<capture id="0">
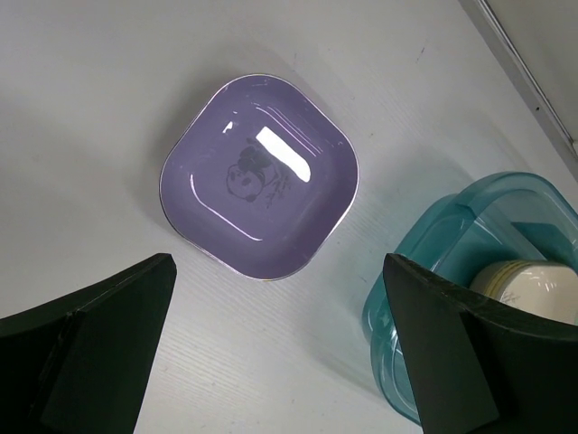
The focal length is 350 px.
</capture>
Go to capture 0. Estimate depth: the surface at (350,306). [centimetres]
36.9 cm
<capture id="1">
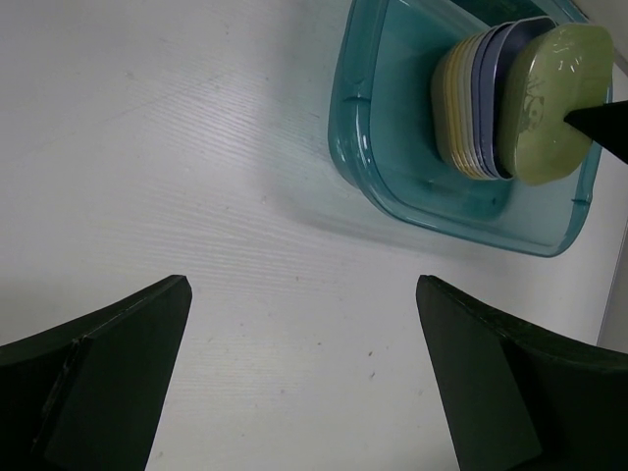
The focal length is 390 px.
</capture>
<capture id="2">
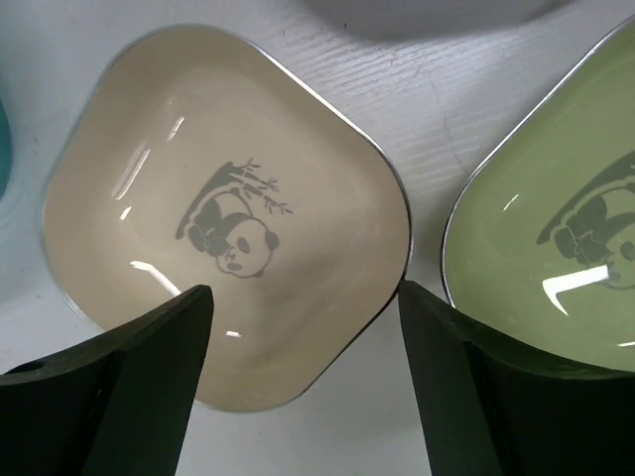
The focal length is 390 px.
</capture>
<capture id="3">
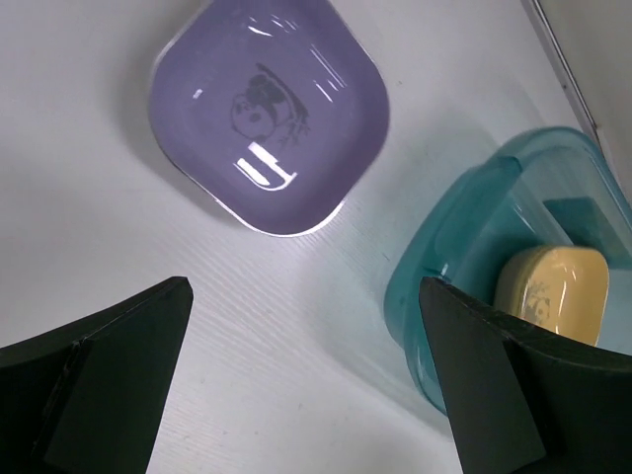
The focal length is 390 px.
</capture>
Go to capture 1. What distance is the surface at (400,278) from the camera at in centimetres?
42.5 cm
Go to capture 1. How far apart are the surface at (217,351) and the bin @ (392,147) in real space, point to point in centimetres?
25.8 cm
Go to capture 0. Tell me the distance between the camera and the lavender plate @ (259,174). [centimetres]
30.7 cm
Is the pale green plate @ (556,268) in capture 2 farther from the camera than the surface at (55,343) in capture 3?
yes
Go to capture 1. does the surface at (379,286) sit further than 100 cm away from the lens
no
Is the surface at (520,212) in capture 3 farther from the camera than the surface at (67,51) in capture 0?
yes
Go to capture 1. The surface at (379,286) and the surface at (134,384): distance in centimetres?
32.5 cm
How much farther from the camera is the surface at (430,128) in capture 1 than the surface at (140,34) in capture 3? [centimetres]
18.3 cm
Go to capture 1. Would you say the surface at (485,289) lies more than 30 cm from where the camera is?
yes
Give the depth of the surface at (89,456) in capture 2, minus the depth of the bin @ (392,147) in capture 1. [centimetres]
-32.2 cm
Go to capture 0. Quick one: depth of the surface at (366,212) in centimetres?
35.3 cm
